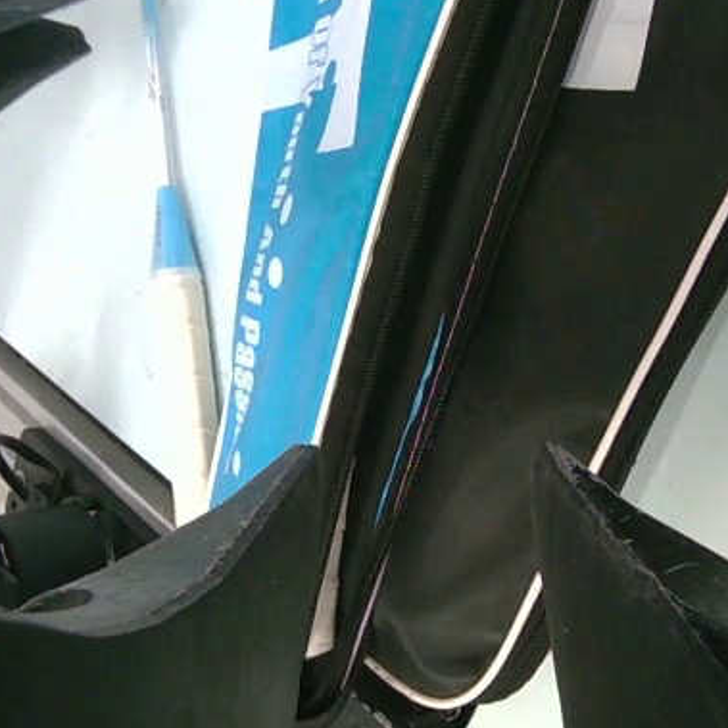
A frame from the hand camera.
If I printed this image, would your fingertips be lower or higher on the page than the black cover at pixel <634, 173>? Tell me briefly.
In the image, the fingertips appear lower than the black cover at pixel <634, 173>.

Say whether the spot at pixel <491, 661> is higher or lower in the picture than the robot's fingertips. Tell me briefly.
In the picture, the spot at pixel <491, 661> appears lower than the robot's fingertips.

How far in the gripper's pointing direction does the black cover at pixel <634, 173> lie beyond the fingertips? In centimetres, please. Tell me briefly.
10.3 cm or so.

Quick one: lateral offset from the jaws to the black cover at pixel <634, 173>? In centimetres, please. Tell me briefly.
Roughly 6.1 cm to the right for the black cover at pixel <634, 173>.

